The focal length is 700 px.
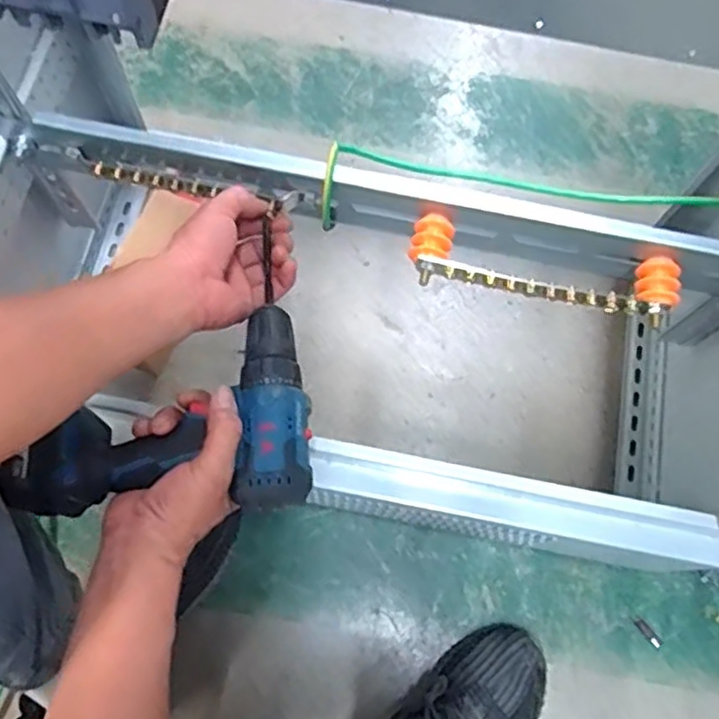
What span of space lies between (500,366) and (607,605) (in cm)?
29.0

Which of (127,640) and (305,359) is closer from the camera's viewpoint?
(127,640)

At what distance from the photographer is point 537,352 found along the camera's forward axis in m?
0.848

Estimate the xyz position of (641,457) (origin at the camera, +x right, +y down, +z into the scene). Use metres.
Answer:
(0.325, 0.113, 0.802)

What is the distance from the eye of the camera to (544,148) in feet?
3.093

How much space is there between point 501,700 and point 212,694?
0.289m

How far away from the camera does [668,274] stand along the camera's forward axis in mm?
576

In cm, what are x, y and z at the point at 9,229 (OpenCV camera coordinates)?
(-32.1, -11.9, 63.8)

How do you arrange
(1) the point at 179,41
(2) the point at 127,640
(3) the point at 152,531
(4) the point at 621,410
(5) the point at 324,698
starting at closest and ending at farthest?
(2) the point at 127,640, (3) the point at 152,531, (5) the point at 324,698, (4) the point at 621,410, (1) the point at 179,41

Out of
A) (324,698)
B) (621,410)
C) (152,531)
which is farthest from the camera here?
(621,410)

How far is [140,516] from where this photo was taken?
46.9 cm

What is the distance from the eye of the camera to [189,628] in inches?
28.25

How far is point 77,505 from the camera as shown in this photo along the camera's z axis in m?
0.511

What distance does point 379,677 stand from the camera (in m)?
0.724

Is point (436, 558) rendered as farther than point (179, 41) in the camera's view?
No

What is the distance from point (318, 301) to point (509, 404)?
0.860ft

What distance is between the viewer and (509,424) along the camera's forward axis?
0.822 meters

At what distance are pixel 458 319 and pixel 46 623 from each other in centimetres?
54.3

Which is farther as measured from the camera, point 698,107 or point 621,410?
point 698,107

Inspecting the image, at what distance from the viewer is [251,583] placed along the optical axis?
74.3 centimetres

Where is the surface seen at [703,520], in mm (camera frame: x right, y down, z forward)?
(285, 134, 576)

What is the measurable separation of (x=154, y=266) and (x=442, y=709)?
48.2cm

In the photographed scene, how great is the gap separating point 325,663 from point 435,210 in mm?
473
